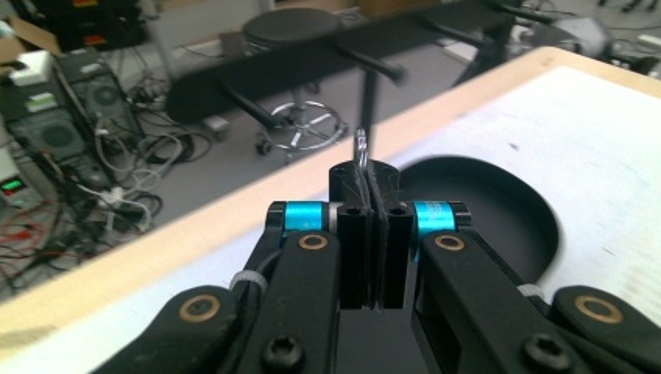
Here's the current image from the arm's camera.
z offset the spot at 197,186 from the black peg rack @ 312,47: 113.3 centimeters
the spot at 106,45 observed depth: 212.1 centimeters
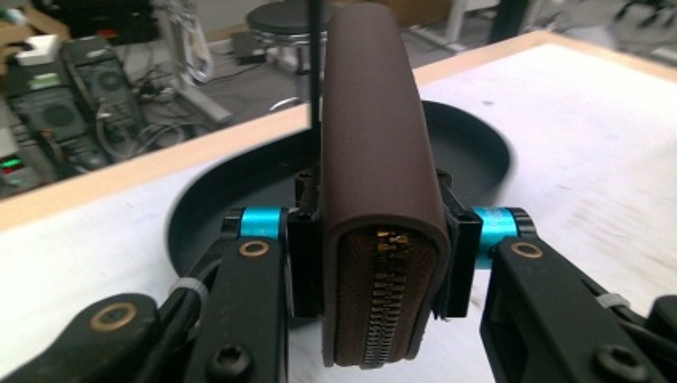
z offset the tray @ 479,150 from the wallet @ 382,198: 26.2 centimeters
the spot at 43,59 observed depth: 116.8 centimeters
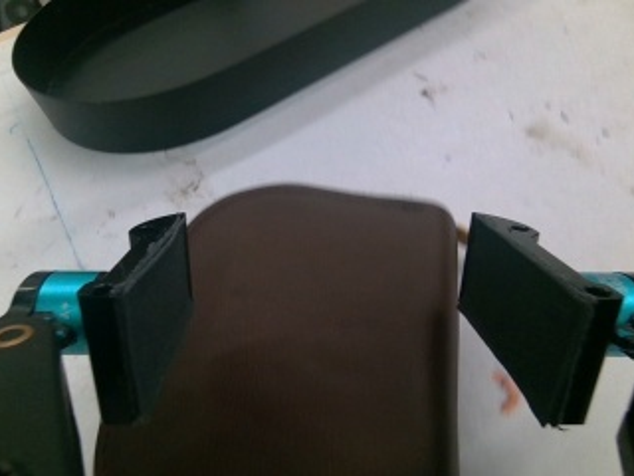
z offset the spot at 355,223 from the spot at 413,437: 5.7 centimeters
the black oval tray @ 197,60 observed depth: 24.4 centimeters
